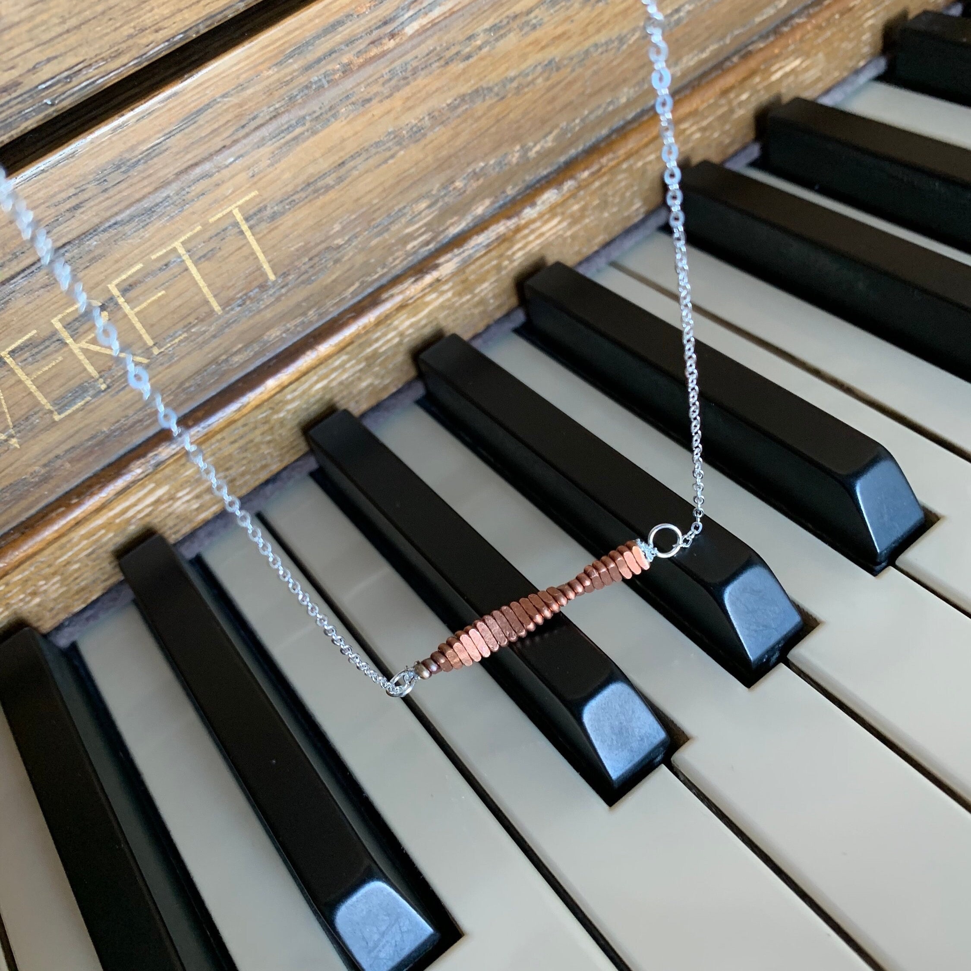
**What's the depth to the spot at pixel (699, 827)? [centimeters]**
About 21.4 centimeters

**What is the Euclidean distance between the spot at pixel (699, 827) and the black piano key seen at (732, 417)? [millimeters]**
About 75 millimeters

